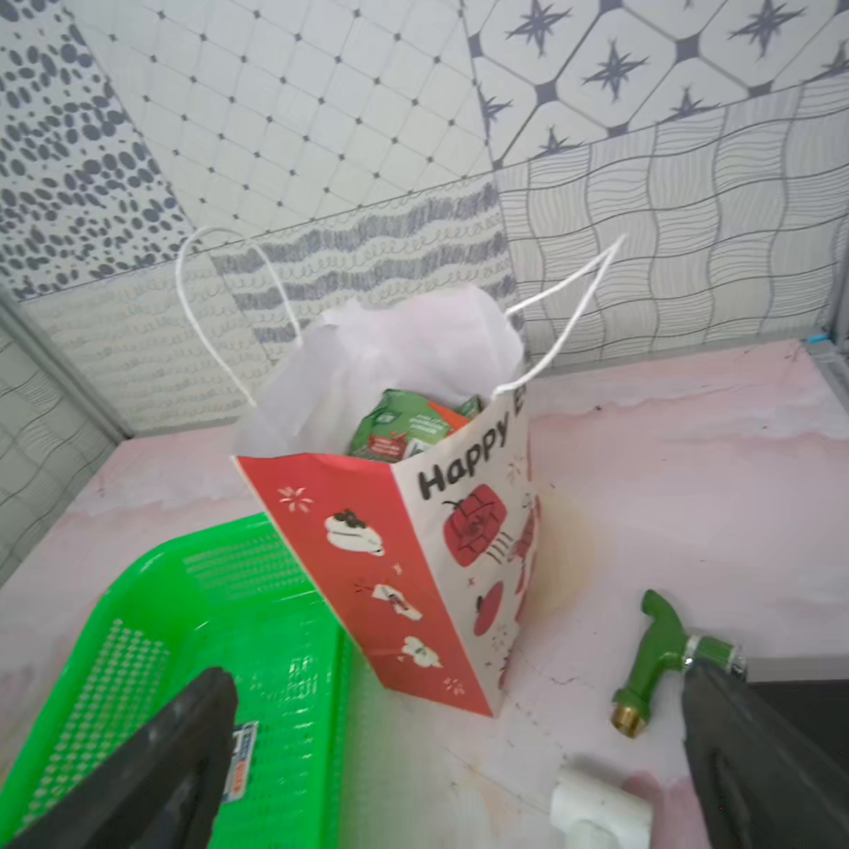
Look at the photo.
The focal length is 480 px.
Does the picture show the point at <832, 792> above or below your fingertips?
Below
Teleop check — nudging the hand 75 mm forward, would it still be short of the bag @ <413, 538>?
Yes
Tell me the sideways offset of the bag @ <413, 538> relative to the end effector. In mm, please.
Left 23 mm
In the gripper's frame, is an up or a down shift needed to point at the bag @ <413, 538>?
Down
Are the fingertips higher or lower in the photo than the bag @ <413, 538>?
Lower
